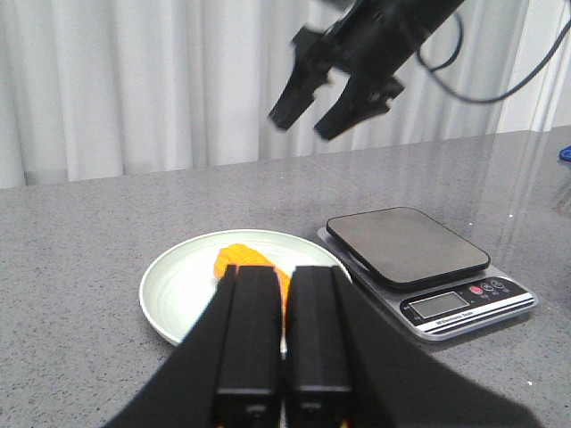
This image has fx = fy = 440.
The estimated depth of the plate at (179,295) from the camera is 43 cm.
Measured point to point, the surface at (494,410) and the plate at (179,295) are 39 cm apart.
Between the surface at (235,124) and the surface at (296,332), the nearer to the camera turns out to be the surface at (296,332).
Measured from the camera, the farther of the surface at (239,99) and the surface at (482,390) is the surface at (239,99).
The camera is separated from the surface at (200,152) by 79 cm.
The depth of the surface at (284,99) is 40 cm.
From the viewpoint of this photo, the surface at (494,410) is 6 cm away.
